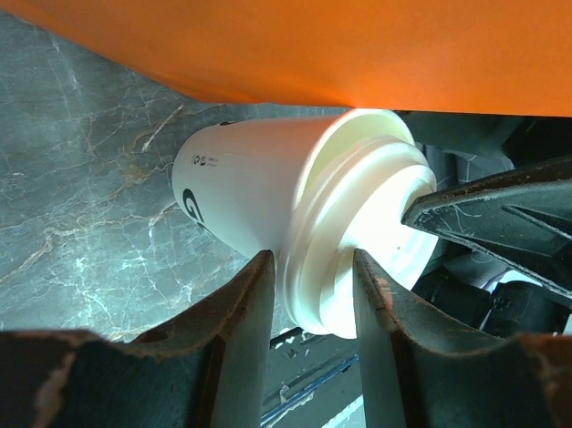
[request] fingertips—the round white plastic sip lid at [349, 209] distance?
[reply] It's 2.7 centimeters.
